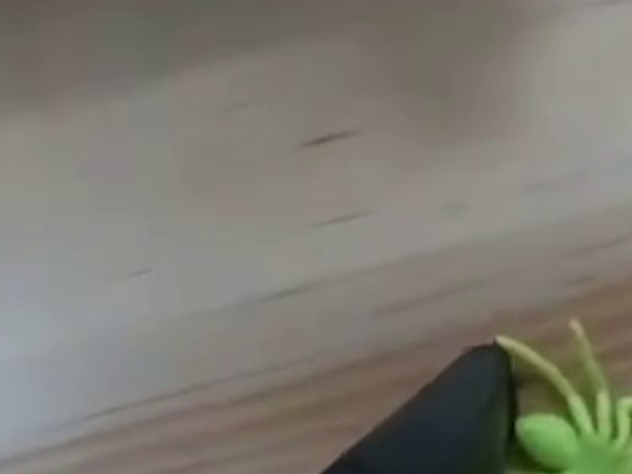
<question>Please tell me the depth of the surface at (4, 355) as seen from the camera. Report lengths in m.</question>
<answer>0.115 m</answer>
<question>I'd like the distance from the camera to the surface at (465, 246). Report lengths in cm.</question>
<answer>10.3 cm</answer>
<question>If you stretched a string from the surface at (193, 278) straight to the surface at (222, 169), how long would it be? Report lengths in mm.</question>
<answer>14 mm</answer>
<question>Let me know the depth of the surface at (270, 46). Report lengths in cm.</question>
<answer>10.4 cm</answer>
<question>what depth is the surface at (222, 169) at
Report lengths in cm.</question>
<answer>10.7 cm</answer>
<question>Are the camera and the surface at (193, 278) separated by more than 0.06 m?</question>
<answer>yes</answer>
